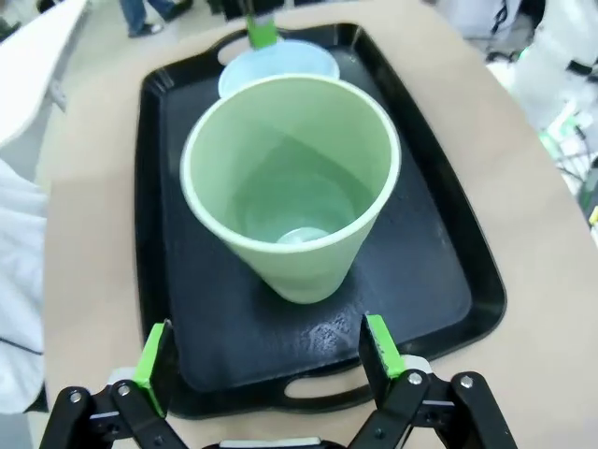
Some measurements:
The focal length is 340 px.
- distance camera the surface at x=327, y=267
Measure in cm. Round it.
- About 15 cm from the camera.
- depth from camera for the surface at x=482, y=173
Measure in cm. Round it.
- It's about 31 cm away.
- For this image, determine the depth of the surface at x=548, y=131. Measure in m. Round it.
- Depth: 0.46 m.
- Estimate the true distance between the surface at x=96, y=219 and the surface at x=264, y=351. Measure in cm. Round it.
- The distance is about 23 cm.
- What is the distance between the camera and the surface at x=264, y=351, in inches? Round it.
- The surface at x=264, y=351 sits about 10 in away.
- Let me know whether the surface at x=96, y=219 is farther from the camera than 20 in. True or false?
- false
